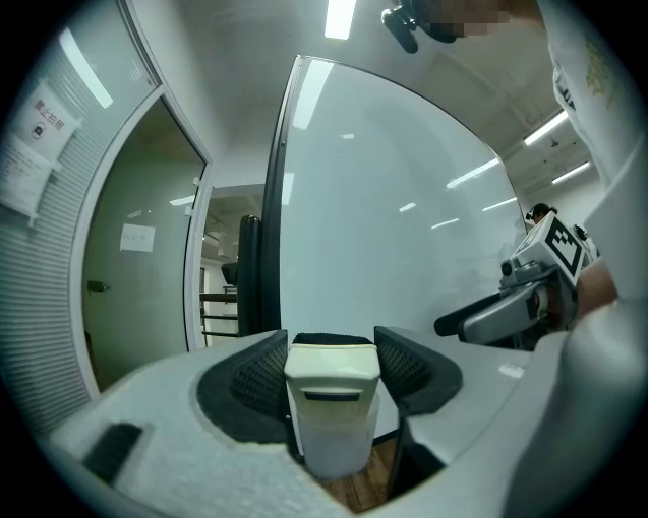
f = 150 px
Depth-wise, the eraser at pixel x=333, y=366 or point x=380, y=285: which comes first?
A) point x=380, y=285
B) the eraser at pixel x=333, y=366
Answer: B)
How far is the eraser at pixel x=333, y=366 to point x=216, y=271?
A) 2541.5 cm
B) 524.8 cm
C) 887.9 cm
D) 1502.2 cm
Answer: B)
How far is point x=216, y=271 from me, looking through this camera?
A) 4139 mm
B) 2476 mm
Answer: A)
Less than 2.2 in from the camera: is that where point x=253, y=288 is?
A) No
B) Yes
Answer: A)
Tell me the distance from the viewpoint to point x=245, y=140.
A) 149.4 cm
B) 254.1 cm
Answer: A)
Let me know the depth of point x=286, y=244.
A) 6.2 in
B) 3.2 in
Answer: A)
